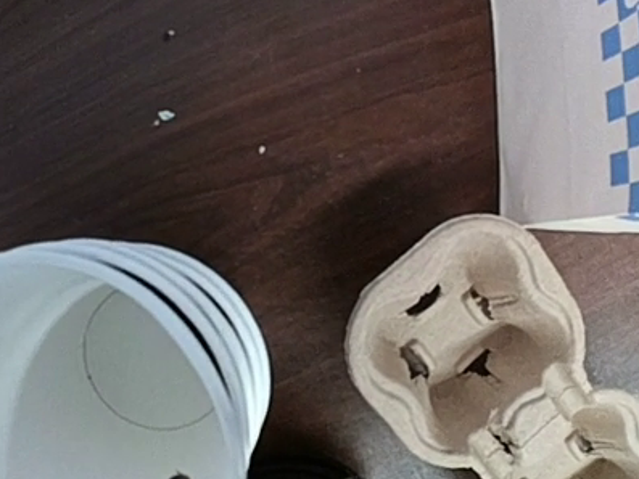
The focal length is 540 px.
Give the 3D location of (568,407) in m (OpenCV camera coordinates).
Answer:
(0.123, 0.082, 0.239)

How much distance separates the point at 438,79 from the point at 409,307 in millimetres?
123

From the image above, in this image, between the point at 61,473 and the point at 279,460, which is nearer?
the point at 61,473

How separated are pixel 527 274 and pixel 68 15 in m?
0.285

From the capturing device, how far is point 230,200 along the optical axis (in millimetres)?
276

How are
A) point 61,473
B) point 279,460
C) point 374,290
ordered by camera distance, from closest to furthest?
1. point 61,473
2. point 374,290
3. point 279,460

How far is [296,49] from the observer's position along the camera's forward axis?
0.278 m

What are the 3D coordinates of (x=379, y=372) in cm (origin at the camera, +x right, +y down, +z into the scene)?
(2.7, 5.9, 23.7)

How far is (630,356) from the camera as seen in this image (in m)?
0.285

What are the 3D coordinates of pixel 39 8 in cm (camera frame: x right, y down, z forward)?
(-16.5, -13.8, 27.2)

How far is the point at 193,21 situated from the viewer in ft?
0.906

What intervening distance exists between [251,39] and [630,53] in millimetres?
191

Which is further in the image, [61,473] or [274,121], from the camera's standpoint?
[274,121]

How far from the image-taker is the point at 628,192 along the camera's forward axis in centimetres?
16.7

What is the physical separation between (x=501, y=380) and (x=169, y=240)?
7.29 inches

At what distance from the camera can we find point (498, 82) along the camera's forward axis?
0.282 meters

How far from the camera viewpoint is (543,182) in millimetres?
233

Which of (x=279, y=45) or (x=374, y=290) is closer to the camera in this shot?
(x=374, y=290)

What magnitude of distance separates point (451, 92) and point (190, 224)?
15.7cm

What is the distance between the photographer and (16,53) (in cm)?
27.1

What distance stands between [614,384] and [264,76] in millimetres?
268

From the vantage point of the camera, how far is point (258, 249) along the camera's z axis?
10.87 inches

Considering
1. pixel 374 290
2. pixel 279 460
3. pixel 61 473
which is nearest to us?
pixel 61 473
